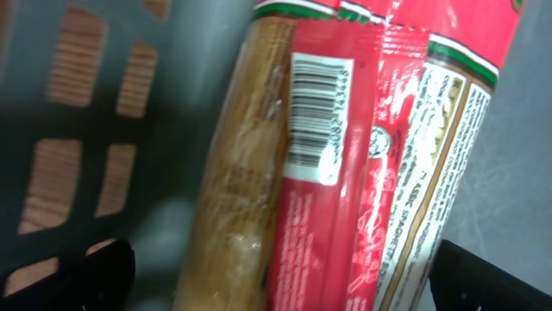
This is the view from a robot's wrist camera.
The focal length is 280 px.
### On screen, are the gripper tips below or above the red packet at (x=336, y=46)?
Below.

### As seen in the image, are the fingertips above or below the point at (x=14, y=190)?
Below.

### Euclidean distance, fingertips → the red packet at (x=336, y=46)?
6.8cm.

